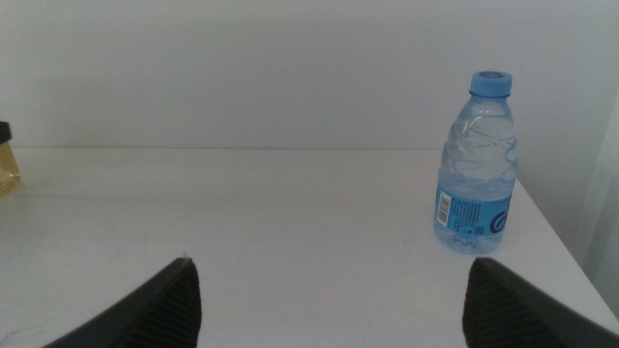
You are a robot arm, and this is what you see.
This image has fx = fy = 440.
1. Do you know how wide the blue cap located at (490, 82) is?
About 0.030 m.
